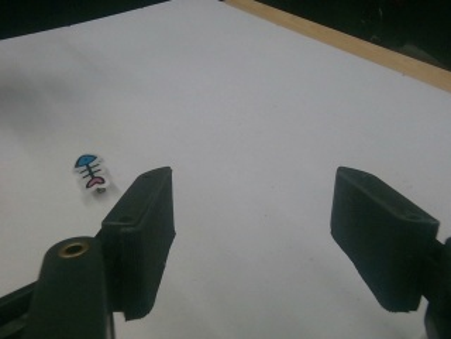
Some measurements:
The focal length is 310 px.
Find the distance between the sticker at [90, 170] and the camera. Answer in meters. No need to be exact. The sticker at [90, 170] sits about 0.25m away.
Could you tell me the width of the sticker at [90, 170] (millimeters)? Looks like 22mm.
